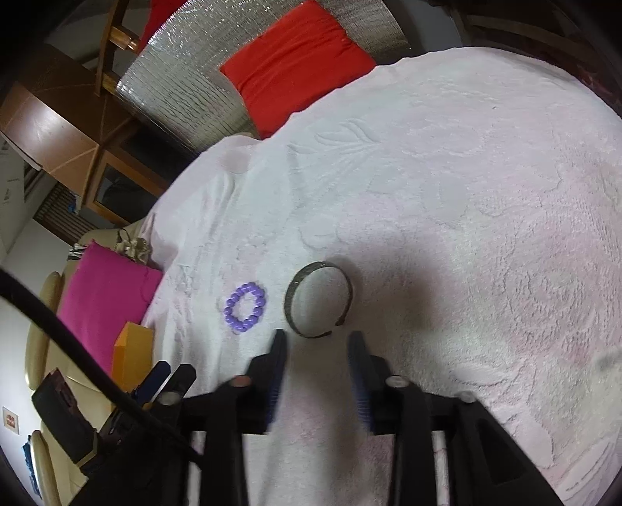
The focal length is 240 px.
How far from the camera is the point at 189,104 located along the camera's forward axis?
26.17 inches

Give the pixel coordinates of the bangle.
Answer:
(318, 299)

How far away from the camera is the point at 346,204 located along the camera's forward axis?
0.213 meters

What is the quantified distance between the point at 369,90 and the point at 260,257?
1.164 ft

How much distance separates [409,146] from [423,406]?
8.88 inches

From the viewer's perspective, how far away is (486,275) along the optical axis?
123 millimetres

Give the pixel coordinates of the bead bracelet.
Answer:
(246, 308)

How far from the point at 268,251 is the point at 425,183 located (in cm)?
16.8

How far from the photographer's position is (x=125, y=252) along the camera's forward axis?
2.005 ft

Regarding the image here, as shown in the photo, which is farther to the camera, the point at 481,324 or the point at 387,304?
the point at 387,304

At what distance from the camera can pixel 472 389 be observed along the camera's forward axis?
10.0 cm

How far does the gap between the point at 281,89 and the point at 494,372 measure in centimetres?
72.3

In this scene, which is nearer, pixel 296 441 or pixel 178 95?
pixel 296 441

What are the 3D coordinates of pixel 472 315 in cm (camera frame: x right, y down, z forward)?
(9.3, 2.5, 11.9)

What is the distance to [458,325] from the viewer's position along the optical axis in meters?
0.122

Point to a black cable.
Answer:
(78,350)

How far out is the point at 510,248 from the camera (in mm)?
119

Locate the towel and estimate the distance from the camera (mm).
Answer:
(467,195), 150 mm

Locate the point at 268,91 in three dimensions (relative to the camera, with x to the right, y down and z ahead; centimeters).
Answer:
(-13.5, -52.0, 52.8)

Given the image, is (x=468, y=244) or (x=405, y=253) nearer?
(x=468, y=244)

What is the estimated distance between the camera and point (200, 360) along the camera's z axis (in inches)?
10.38
